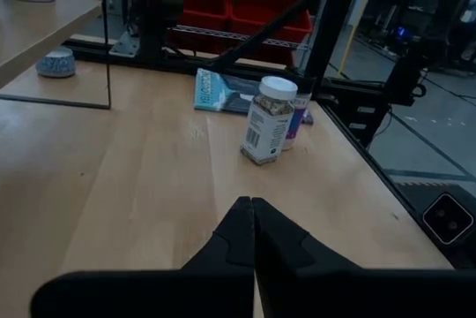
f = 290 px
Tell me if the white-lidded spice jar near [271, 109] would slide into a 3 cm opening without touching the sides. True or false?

false

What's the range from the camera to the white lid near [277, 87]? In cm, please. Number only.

33.0

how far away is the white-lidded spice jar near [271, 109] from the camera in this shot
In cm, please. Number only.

34.1

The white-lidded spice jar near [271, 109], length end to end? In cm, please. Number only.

11.1

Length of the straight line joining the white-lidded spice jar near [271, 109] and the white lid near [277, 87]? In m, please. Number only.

0.025

